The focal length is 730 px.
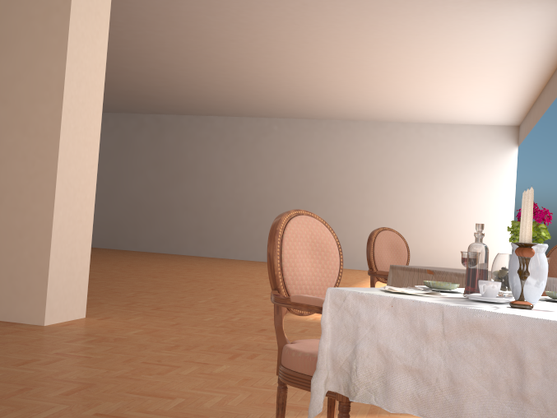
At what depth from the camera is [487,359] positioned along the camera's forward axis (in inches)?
71.7

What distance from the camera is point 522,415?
1.74 m

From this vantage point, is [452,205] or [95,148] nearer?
[95,148]

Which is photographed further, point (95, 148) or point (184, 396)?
point (95, 148)

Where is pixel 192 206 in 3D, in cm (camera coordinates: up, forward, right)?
(8, 2068, -244)

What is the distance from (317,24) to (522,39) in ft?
10.2

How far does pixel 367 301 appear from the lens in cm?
211

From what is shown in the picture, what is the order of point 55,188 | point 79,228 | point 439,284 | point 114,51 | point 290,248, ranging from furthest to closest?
1. point 114,51
2. point 79,228
3. point 55,188
4. point 290,248
5. point 439,284

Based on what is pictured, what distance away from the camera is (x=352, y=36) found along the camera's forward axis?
37.9 ft

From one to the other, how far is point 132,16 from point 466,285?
9.97m

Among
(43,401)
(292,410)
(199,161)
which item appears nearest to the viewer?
(43,401)

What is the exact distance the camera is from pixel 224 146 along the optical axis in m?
20.6

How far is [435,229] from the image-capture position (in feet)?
63.0

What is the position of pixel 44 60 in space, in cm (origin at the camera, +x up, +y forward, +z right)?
(115, 557, -181)

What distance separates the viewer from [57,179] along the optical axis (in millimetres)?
5509

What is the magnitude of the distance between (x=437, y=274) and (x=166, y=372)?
1.70 m

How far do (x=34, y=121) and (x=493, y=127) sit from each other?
15.4 metres

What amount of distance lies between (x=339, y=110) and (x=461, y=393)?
55.2ft

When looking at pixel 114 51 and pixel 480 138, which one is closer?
pixel 114 51

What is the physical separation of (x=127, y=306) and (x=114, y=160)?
14721mm

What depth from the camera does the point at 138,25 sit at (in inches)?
459

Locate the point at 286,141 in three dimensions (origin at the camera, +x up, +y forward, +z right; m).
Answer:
(1.85, 20.18, 0.22)

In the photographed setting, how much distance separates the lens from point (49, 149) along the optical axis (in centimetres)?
552
